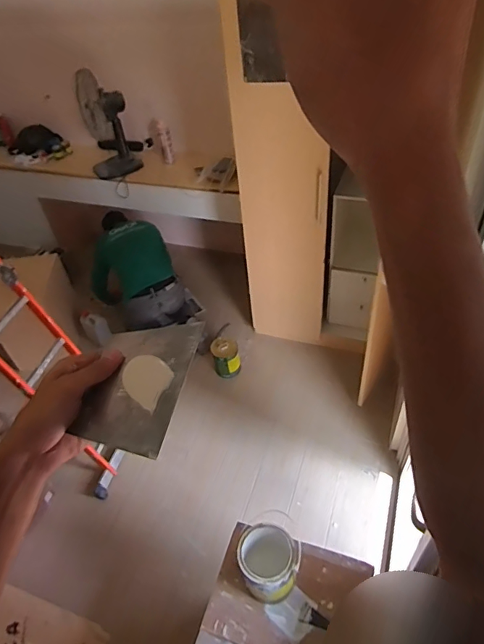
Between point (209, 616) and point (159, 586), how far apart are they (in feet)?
2.273

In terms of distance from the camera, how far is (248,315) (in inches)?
114.14

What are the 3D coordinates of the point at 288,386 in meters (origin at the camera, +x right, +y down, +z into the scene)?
(0.255, 0.355, 2.528)

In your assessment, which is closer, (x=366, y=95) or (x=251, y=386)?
(x=366, y=95)

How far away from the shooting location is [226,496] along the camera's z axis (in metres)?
2.122

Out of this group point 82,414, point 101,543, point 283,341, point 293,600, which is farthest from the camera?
point 283,341

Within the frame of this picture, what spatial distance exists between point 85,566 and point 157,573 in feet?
1.148

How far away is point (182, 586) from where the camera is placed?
1.865m

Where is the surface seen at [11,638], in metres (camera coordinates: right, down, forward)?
(-0.901, 1.238, 1.783)

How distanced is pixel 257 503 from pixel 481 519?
6.582 ft

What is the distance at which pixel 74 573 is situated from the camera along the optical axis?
2.022m

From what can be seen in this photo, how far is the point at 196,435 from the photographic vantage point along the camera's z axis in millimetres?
2516

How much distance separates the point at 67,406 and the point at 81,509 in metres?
2.060

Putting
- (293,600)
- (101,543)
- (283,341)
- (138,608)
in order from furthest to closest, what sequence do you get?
1. (283,341)
2. (101,543)
3. (138,608)
4. (293,600)

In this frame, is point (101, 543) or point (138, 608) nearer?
point (138, 608)

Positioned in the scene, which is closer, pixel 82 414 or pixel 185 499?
pixel 82 414

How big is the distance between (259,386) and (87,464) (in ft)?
3.238

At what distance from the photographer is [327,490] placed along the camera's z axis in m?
2.082

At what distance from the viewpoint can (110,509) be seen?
2182 millimetres

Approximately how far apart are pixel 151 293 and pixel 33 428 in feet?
7.173

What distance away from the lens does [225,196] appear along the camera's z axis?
8.964 feet

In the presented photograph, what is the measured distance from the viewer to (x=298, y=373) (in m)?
2.568

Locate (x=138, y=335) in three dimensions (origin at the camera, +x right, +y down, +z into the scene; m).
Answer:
(-0.102, 0.013, 0.450)
